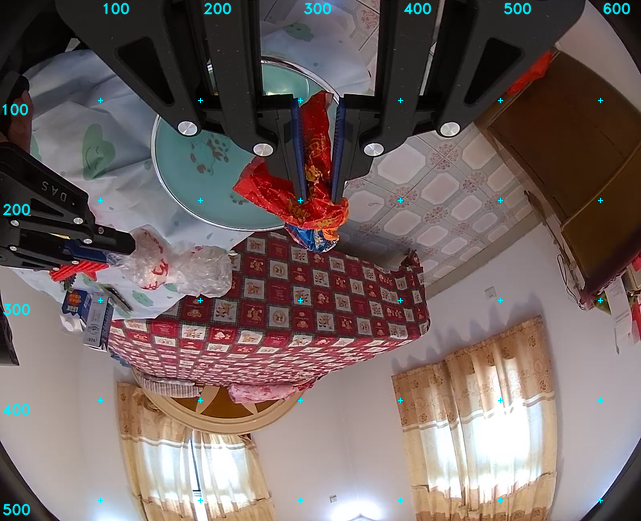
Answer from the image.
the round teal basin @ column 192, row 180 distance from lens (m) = 0.29
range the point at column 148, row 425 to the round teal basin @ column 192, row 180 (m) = 2.71
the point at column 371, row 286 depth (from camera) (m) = 1.22
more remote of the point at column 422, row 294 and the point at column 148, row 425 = point at column 148, row 425
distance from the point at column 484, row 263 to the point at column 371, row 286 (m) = 1.23
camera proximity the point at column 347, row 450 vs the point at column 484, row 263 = point at column 484, row 263
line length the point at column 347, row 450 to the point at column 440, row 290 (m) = 2.36
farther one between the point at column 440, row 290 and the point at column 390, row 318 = point at column 440, row 290
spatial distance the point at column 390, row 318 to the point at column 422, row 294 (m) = 0.34
